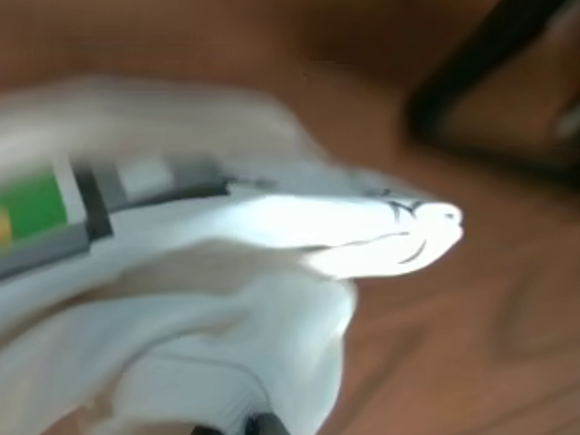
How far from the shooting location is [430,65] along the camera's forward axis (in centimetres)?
38.3

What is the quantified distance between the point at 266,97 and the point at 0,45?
14.7 cm

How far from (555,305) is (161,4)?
29.5cm

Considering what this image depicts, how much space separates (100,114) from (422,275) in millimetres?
199

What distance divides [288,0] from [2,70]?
174 millimetres

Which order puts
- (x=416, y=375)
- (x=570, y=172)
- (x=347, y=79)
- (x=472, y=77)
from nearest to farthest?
(x=570, y=172)
(x=472, y=77)
(x=416, y=375)
(x=347, y=79)

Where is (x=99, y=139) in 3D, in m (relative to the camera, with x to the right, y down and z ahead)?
(-0.099, -0.040, 0.293)

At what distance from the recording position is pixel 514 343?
344mm

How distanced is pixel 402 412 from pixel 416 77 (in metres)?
0.204

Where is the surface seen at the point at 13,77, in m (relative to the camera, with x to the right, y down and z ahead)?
(-0.146, -0.074, 0.296)

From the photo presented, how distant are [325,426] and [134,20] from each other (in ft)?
0.809

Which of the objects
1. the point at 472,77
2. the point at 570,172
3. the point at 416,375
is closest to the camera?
the point at 570,172

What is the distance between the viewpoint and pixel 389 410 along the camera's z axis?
0.309 metres

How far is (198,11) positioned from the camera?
342 millimetres

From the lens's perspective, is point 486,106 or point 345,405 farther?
point 486,106

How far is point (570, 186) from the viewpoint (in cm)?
12.9

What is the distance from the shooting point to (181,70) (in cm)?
32.7

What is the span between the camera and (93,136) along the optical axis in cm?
29.4

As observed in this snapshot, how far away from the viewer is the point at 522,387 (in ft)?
1.108

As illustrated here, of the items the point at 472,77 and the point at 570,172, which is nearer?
the point at 570,172

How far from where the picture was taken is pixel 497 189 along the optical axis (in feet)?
1.219

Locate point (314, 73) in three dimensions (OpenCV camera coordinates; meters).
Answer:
(0.014, -0.086, 0.354)

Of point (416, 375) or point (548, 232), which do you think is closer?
point (416, 375)
